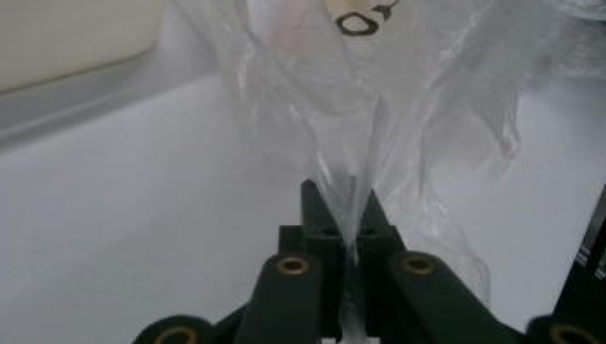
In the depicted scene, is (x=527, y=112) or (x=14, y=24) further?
(x=527, y=112)

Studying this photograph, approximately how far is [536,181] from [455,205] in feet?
0.25

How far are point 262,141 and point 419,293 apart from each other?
13.9 cm

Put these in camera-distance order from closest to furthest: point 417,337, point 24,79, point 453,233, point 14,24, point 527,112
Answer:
point 417,337
point 14,24
point 24,79
point 453,233
point 527,112

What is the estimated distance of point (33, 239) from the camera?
131 mm

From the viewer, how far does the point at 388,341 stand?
7.4 centimetres

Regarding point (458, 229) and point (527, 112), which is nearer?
point (458, 229)

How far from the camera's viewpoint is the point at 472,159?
9.40 inches

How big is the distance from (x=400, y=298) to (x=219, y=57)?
0.18m

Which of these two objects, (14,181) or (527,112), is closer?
(14,181)

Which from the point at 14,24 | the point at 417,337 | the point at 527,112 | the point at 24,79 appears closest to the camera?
the point at 417,337

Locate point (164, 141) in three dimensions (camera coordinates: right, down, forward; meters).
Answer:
(-0.065, -0.014, 0.174)

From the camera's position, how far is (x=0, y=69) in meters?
0.15

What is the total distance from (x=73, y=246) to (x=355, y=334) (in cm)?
11.0

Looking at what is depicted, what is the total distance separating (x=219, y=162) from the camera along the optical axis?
0.580 feet

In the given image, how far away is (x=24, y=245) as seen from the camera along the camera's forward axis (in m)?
0.13

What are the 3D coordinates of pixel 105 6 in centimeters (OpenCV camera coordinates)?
(-8.4, -7.1, 15.9)

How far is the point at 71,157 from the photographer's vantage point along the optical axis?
0.15m

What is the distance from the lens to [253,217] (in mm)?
165

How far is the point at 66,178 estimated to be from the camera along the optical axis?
0.488 feet

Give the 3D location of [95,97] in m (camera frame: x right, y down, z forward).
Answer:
(-0.099, -0.036, 0.176)

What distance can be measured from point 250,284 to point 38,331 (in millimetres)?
72

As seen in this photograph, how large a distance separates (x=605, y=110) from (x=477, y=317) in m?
0.37
